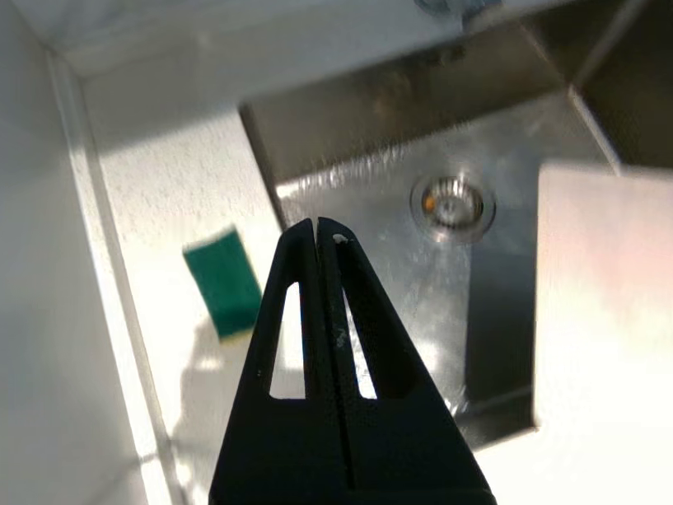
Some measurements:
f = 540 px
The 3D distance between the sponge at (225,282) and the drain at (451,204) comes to 400 mm.
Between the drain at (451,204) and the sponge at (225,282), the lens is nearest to the sponge.
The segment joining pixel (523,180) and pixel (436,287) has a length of 201 mm.
